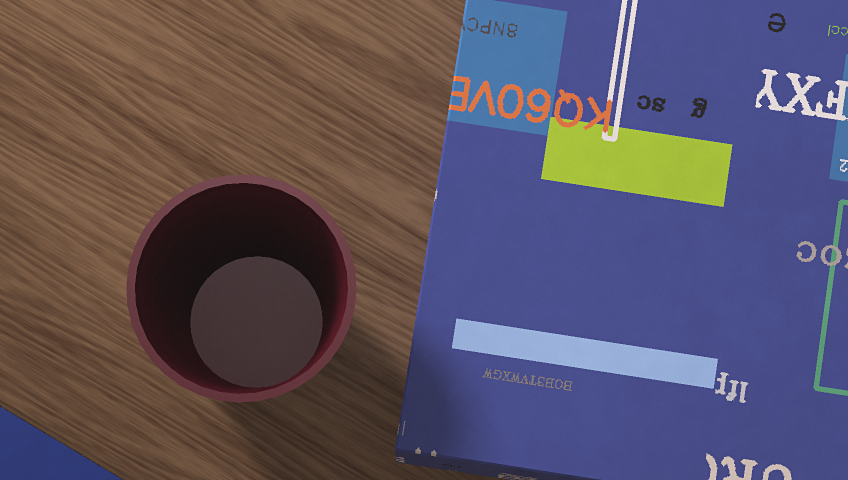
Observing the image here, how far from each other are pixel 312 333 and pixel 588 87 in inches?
5.58

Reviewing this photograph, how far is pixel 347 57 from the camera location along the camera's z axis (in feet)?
3.66

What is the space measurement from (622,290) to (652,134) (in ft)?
0.19

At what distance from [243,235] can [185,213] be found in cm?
5.2

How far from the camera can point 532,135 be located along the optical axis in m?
1.05

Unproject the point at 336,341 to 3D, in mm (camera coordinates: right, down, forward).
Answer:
(-30, 35, 1003)

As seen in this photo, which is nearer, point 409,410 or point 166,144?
point 409,410

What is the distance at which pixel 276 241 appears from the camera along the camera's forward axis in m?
1.07

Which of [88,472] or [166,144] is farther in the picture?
[88,472]

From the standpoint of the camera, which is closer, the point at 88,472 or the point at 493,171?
the point at 493,171

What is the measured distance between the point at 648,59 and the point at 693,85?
0.062ft

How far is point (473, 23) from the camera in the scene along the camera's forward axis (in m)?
1.06

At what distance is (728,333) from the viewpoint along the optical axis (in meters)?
1.04

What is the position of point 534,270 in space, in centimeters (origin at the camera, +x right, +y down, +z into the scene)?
(4.0, 1.1, 104.7)

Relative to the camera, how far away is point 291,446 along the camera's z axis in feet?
3.58

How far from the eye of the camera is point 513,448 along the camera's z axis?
1.04 metres

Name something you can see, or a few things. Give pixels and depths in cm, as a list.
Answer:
- cup (241, 288): 109.7 cm

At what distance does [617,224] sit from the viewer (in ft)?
3.44
